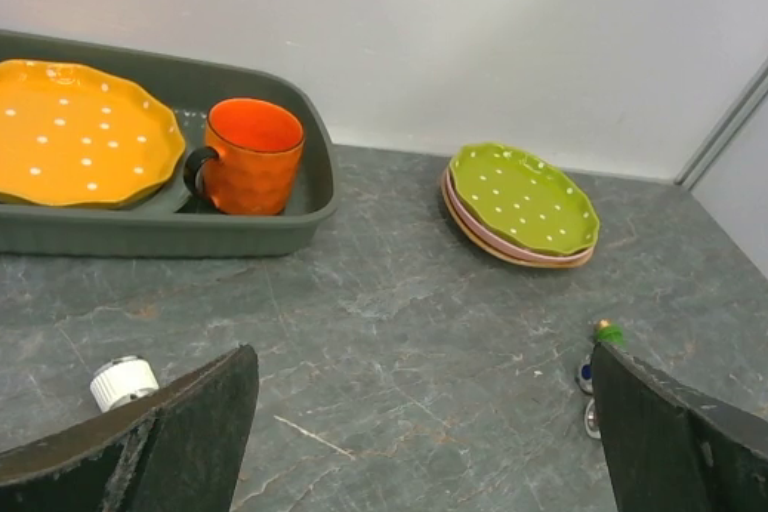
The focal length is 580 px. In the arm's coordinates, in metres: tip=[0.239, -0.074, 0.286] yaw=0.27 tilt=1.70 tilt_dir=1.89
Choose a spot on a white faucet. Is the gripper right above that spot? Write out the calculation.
White faucet: pixel (123, 382)
Where the gripper would land: below the picture
Error right in the picture: about -0.125 m
Error up in the picture: about 0.135 m
Picture right, in the arm's axes = (cos(yaw), sin(yaw)) = (cos(0.27), sin(0.27)) = (0.964, 0.267)
Picture up, in the arm's axes = (-sin(yaw), cos(yaw)) = (-0.267, 0.964)
Move = error right * picture right + error up * picture up = -0.125 * (0.964, 0.267) + 0.135 * (-0.267, 0.964) = (-0.157, 0.097) m
Goal = tip + move = (0.239, -0.074) + (-0.157, 0.097) = (0.082, 0.023) m
Length of the move = sqrt((-0.157)^2 + 0.097^2) = 0.185 m
Lined up (within 0.02 m)? 0.185 >= 0.02, so no
